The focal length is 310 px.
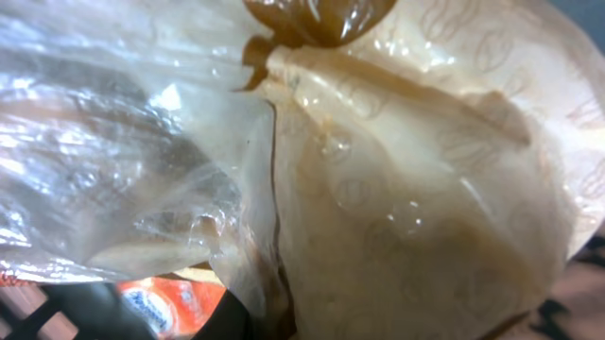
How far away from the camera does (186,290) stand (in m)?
0.173

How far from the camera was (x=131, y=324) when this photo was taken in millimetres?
212

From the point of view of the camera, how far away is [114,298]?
208 mm

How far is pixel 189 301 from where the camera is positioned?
17.6 centimetres

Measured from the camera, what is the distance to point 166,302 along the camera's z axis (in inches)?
6.97

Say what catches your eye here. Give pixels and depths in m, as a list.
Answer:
- orange packet (166, 301): 0.177 m
